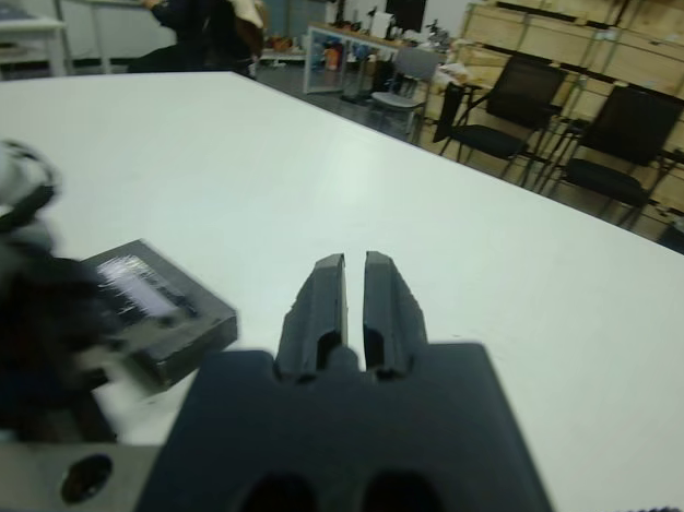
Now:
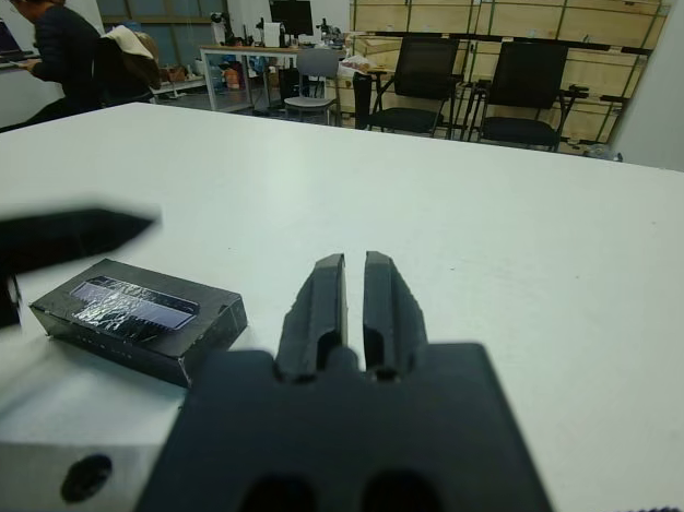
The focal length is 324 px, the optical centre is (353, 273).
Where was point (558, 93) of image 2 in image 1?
[660, 153]
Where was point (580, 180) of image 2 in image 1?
[632, 273]
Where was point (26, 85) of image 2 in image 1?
[145, 24]
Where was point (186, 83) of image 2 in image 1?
[288, 55]
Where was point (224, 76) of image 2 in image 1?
[325, 55]
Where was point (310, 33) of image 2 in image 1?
[418, 30]
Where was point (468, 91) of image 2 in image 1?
[563, 126]
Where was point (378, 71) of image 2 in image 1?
[474, 85]
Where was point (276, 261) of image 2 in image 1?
[287, 280]
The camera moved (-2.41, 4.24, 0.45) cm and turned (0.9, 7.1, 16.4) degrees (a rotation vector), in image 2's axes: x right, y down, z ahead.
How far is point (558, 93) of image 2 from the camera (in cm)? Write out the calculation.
In image 1: (660, 153)
Lens distortion: too large to triangulate
Depth ≈ 248.9 cm
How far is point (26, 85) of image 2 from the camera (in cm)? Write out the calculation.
In image 1: (145, 24)
Lens distortion: too large to triangulate
Depth ≈ 274.8 cm
